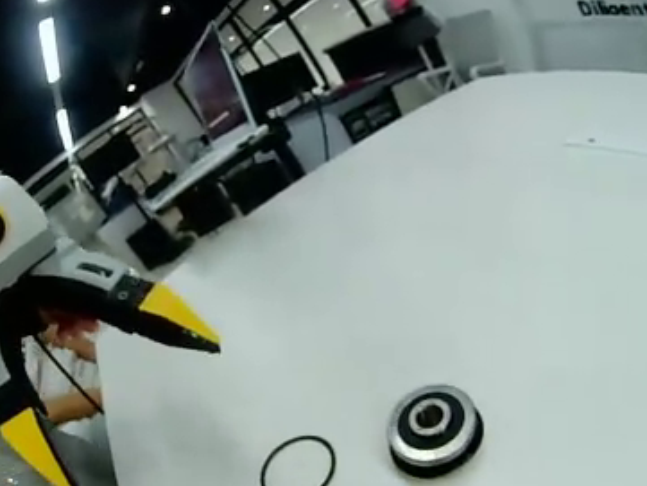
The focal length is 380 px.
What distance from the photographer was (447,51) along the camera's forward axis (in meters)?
2.06

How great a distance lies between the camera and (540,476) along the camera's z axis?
0.392 ft

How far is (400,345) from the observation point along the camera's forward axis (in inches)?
8.95

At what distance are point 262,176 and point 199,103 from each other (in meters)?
1.46

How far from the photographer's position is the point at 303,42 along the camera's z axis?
11.285 ft

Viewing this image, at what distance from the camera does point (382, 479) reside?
0.491ft

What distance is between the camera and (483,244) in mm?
286

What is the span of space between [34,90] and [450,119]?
3.78m

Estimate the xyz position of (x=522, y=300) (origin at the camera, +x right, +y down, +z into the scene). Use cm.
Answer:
(12.7, 2.9, 21.5)

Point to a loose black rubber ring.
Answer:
(300,470)

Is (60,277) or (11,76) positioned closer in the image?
(60,277)

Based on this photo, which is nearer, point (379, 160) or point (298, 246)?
point (298, 246)

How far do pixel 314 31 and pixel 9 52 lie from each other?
2.70 meters

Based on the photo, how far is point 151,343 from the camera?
382 mm

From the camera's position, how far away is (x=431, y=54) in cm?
207.1

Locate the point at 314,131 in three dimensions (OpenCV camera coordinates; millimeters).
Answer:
(-31, -598, 1975)

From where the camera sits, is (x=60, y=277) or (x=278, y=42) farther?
(x=278, y=42)

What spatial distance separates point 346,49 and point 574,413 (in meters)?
3.24
